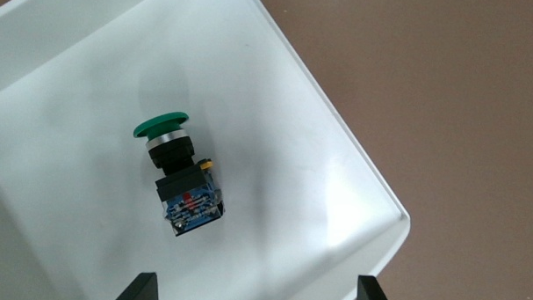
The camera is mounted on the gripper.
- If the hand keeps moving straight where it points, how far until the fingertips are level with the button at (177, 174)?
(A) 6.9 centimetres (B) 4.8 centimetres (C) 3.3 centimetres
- A
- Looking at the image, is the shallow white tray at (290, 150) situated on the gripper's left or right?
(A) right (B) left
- A
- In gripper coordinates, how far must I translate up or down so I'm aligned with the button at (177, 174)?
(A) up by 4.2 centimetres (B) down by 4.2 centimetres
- A
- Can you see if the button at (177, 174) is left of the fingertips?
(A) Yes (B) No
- A
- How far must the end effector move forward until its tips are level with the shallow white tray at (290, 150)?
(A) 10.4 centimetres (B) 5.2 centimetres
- A
